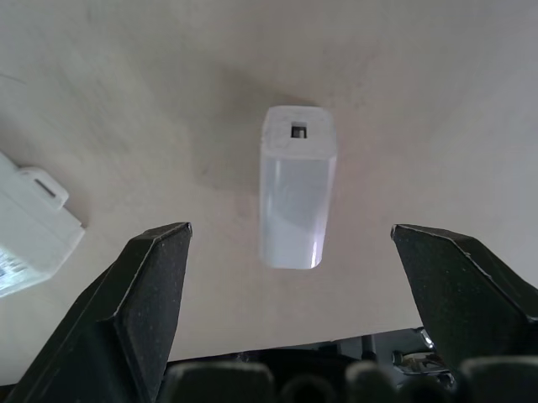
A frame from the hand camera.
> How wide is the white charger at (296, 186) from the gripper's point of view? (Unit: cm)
2.2 cm
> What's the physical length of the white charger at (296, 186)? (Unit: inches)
2.2 in
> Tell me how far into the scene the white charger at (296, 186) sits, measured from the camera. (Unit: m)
0.097 m
